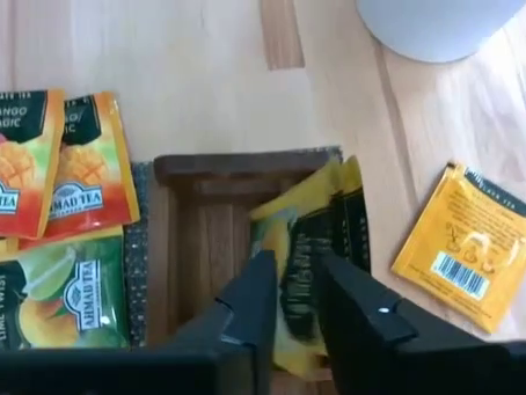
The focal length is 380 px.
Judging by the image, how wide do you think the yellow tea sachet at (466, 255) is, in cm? roughly 6.4 cm
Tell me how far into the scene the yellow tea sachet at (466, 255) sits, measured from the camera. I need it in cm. Depth: 20.1 cm.
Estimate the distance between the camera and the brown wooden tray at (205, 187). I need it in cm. It's about 19.5 cm away.
